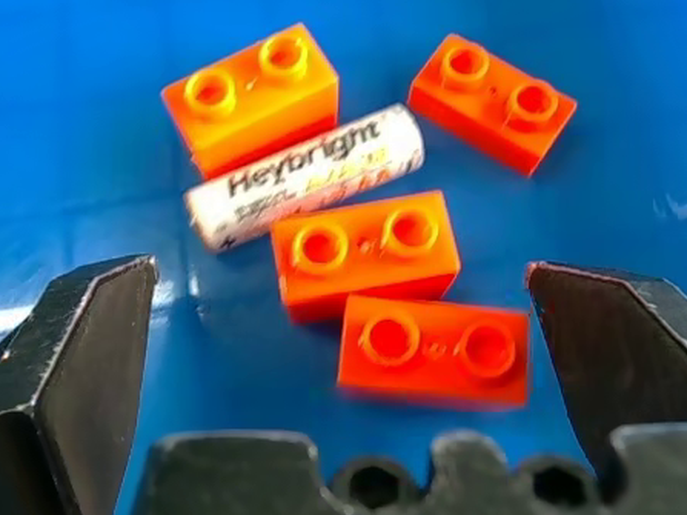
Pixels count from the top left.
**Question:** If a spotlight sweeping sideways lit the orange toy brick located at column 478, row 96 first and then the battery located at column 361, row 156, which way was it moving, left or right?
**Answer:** left

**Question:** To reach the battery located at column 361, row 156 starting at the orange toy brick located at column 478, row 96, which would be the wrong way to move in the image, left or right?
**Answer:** right

